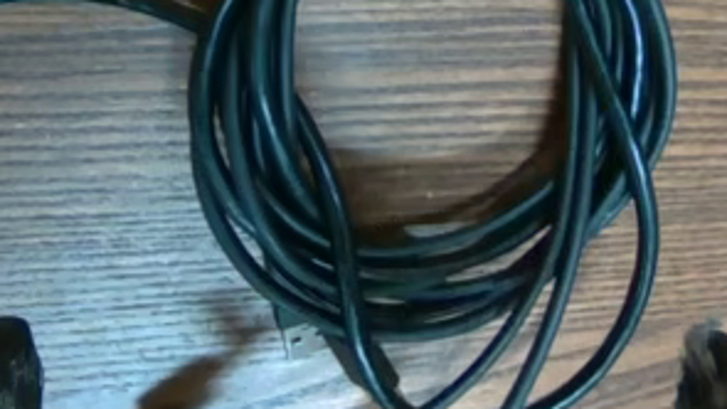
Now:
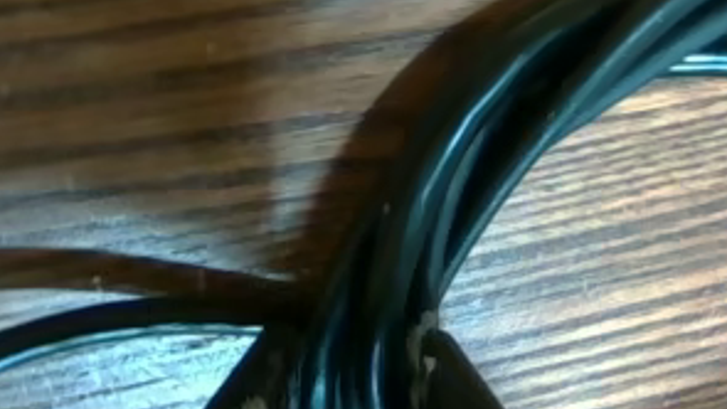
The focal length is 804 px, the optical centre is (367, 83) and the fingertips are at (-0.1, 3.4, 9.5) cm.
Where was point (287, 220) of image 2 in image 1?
out of view
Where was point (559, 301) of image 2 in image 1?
[385, 70]
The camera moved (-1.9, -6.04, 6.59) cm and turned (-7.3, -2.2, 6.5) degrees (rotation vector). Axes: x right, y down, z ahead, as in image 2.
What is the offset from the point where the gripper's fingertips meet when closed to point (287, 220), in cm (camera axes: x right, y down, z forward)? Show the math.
In image 1: out of view, so can't triangulate
Depth by eye ≈ 10.4 cm
Right of the camera = (x - centre x) * depth / focal length = (287 - 367) * 10.4 / 804 = -1.0 cm
Down from the camera = (y - centre y) * depth / focal length = (220 - 83) * 10.4 / 804 = 1.8 cm
From the fingertips = (right, down, depth) - fingertips = (-1.0, 1.8, 10.4) - (-0.1, 3.4, 9.5) = (-0.9, -1.6, 0.9) cm
Is that point where the fingertips would close? maybe
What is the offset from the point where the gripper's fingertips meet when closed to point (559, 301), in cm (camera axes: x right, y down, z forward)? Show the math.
In image 1: (385, 70)
Lens distortion: small
With the camera's turn undone = (385, 70) rotated by (7.3, 2.2, -6.5) degrees = (409, -37)
Disparity in y = -37 - 301 = -338 px
Pixels from centre = -37 - 83 = -120 px
Depth = (focal length * move down - pixels from centre * move ahead) / disparity = (804 * (-6.04) - (-120) * 6.59) / (-338) = (-4856.16 - (-790.8)) / (-338) = -4065.36 / (-338) = 12.0 cm
Right of the camera = (x - centre x) * depth / focal length = (559 - 367) * 12.0 / 804 = 2.9 cm
Down from the camera = (y - centre y) * depth / focal length = (301 - 83) * 12.0 / 804 = 3.3 cm
From the fingertips = (right, down, depth) - fingertips = (2.9, 3.3, 12.0) - (-0.1, 3.4, 9.5) = (3.0, -0.1, 2.5) cm
Is that point where the fingertips would close? no
